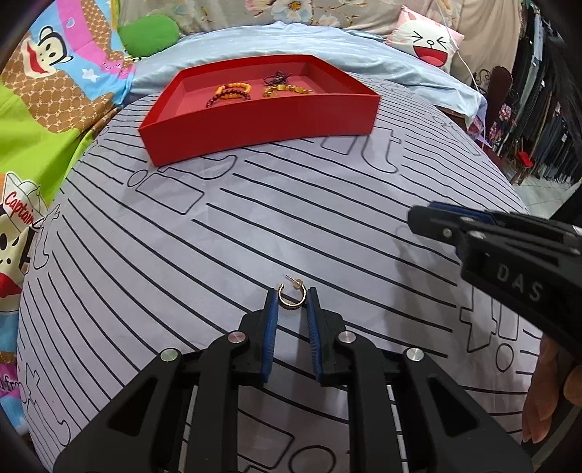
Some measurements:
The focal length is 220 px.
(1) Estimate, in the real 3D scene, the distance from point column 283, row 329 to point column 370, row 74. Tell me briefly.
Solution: Roughly 64.4 cm in a straight line.
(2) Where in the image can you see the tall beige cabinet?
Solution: I can't answer that: there isn't a tall beige cabinet in the photo.
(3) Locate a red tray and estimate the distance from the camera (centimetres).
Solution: column 218, row 138, 19.0 cm
